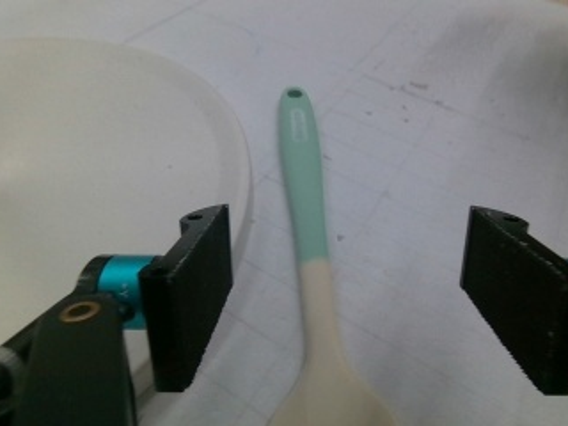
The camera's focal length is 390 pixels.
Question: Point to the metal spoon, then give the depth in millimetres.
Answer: This photo doesn't show any metal spoon.

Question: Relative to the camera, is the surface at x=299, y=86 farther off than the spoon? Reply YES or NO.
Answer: YES

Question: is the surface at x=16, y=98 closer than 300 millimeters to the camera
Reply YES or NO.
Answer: YES

